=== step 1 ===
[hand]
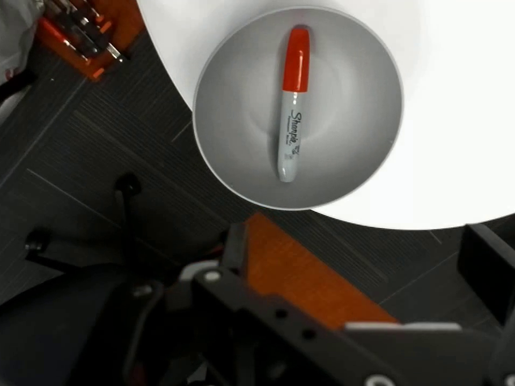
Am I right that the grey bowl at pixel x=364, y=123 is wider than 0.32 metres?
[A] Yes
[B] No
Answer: B
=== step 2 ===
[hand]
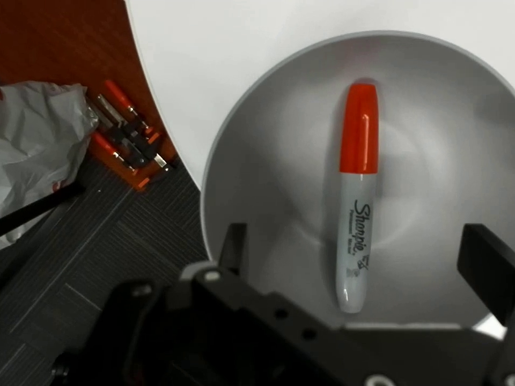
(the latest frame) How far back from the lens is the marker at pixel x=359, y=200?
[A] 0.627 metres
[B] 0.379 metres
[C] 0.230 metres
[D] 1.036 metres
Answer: C
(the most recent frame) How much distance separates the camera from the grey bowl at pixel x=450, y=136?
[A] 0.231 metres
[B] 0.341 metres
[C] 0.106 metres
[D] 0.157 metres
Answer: A
